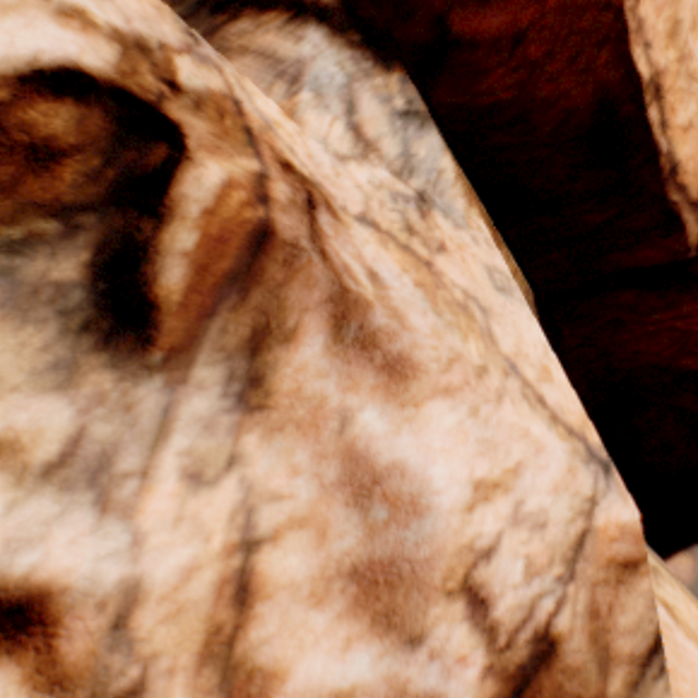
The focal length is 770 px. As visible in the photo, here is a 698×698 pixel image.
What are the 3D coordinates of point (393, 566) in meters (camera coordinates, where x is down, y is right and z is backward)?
(1.20, 0.30, -4.80)

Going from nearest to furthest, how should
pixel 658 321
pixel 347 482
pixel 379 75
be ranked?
pixel 347 482
pixel 379 75
pixel 658 321

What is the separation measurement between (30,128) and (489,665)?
386 centimetres

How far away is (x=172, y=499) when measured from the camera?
14.5 feet

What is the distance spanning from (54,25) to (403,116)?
2.84m

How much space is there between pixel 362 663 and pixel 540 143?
433cm

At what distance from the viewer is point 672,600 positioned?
282 inches

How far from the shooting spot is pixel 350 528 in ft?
15.5

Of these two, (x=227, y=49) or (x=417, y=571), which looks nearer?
(x=417, y=571)

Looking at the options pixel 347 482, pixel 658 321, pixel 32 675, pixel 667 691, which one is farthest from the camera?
pixel 658 321

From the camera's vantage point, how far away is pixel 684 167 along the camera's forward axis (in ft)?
22.1

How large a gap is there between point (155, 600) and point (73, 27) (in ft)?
9.41

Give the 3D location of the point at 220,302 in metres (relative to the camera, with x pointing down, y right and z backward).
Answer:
(-0.29, -0.66, -4.43)

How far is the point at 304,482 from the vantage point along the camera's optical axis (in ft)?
15.3

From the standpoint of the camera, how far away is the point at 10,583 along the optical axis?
4.16 m

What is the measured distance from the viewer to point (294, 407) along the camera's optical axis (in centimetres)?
467

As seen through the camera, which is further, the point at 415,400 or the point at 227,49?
the point at 227,49

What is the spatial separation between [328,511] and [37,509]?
142 cm

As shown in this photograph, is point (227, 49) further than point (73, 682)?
Yes

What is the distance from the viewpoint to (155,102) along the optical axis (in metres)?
4.23

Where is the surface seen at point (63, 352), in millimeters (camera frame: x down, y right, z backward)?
(-34, -1343, -4220)

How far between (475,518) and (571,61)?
3774 millimetres

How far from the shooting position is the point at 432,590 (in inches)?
191
